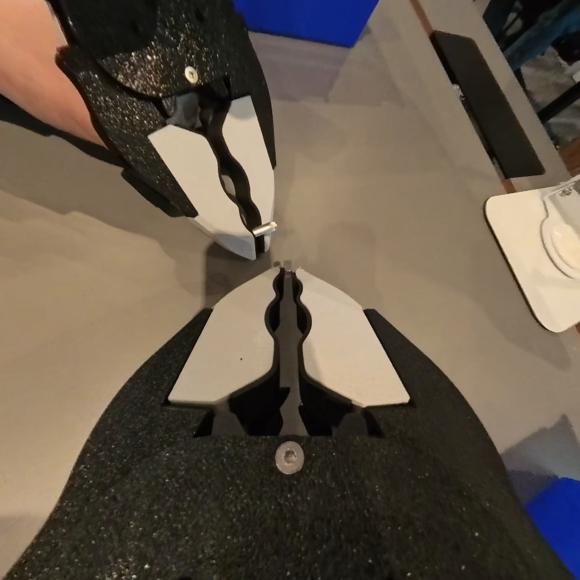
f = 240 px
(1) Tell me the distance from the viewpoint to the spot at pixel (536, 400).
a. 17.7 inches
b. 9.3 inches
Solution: b
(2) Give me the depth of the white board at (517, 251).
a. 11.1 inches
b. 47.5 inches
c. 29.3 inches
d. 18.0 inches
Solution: a
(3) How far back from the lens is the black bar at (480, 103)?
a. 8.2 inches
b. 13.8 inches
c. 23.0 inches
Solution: b
